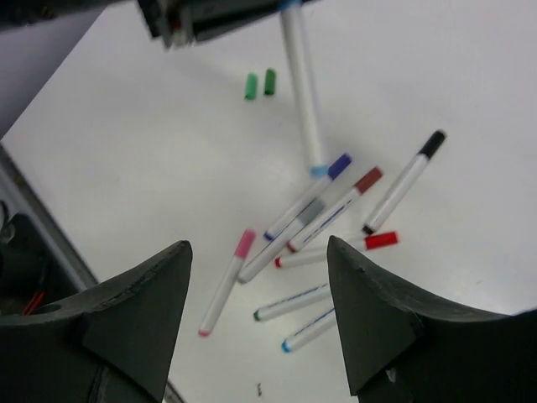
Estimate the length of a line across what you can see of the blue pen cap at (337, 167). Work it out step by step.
Physical span ~ 2.8 cm
Endpoints: (329, 175), (349, 156)
Apparent span = sqrt((349 - 329)**2 + (175 - 156)**2) = 28 px
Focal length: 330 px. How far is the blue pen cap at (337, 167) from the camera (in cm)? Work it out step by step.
Distance = focal length * physical span / apparent span = 330 * 2.8 / 28 = 33.0 cm
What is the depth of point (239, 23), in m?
0.181
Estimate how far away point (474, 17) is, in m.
0.336
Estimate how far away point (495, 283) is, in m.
0.278
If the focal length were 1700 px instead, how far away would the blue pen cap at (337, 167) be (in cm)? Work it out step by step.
Distance = focal length * physical span / apparent span = 1700 * 2.8 / 28 = 170.0 cm
